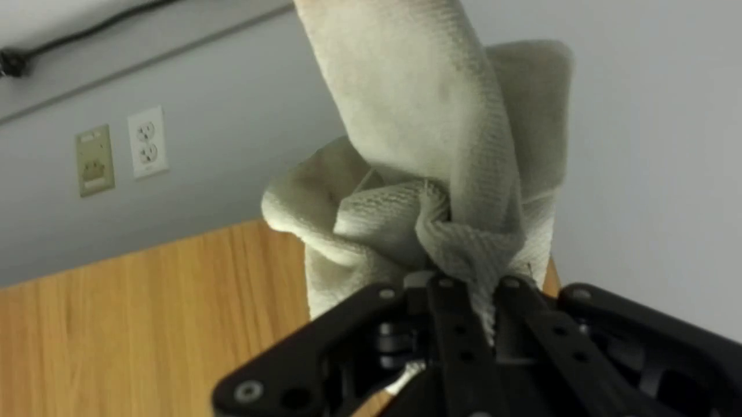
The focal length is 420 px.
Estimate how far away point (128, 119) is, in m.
0.737
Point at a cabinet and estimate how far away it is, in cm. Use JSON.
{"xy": [145, 324], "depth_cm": 23.1}
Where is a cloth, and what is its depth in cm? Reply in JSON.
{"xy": [418, 104], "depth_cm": 14.9}
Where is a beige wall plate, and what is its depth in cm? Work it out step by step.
Location: (94, 160)
Edge pixels: (91, 129), (97, 193)
Apparent span = sqrt((97 - 91)**2 + (193 - 129)**2) = 64 px
Real span ~ 11.8 cm
Distance = focal length * real span / apparent span = 420 * 11.8 / 64 = 77.4 cm
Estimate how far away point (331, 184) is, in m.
0.174
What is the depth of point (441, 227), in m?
0.137
